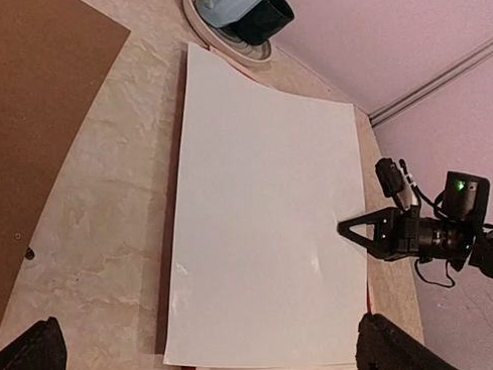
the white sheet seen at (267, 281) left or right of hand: right
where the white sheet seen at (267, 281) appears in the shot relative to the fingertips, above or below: above
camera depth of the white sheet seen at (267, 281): 379 mm
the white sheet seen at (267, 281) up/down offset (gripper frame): 195 mm down
